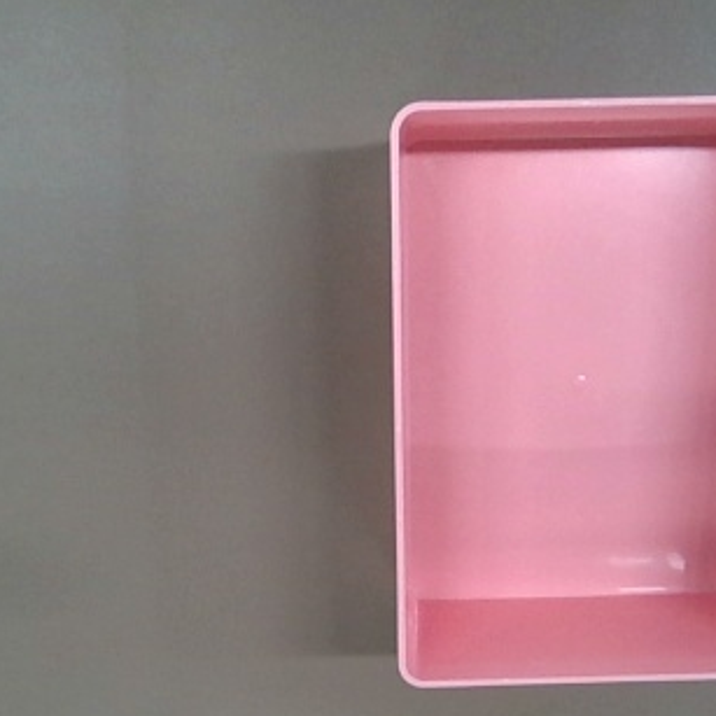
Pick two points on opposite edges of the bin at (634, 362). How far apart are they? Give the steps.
True size ≈ 31.9 cm
Endpoints: (631, 100), (639, 678)
Size in the image = √((639 − 631)² + (678 − 100)²) = 578 px
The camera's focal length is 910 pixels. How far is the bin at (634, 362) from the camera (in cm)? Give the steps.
Depth = focal length × true size ÷ size in the image = 910 × 31.9 ÷ 578 = 50.2 cm
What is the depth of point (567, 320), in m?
0.57
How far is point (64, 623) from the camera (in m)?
0.63
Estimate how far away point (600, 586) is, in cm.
61.8
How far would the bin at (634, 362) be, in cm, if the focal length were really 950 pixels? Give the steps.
Depth = focal length × true size ÷ size in the image = 950 × 31.9 ÷ 578 = 52.4 cm
